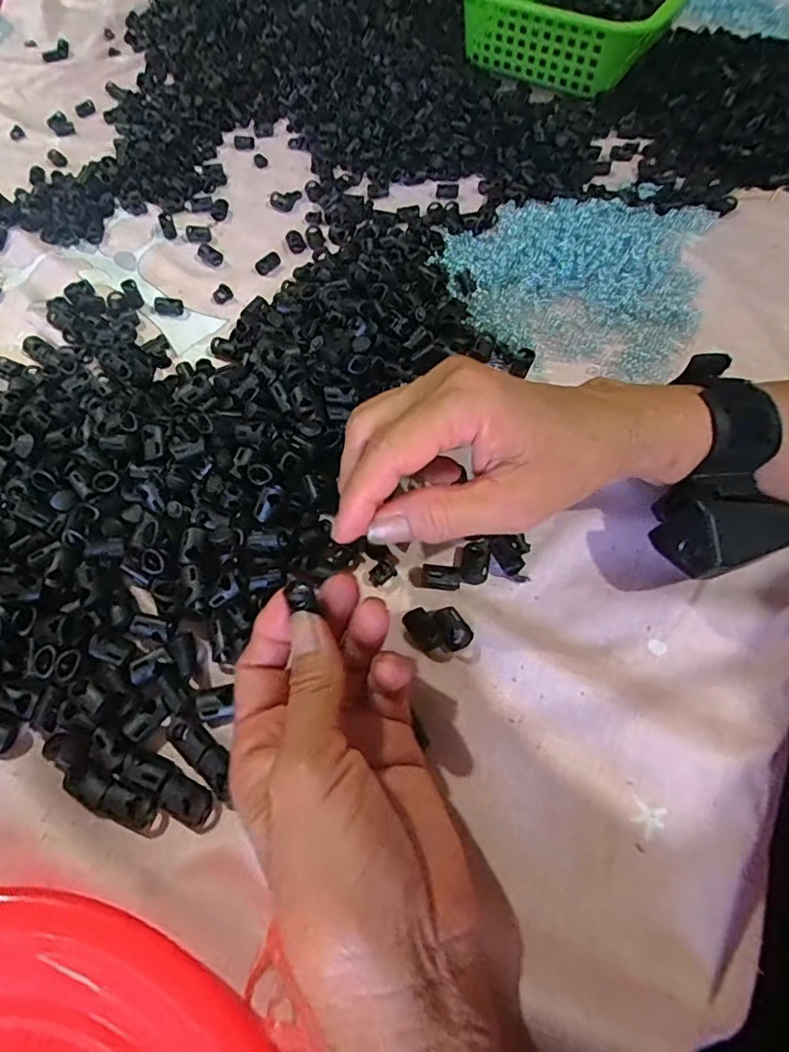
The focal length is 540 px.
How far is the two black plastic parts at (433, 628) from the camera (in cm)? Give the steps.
Endpoints: (405, 634), (473, 632)
True span ≈ 3.3 cm
Span in the image = √((473 − 405)² + (634 − 632)²) = 68 px
Distance = focal length × true span / span in the image = 540 × 3.3 / 68 = 26.2 cm
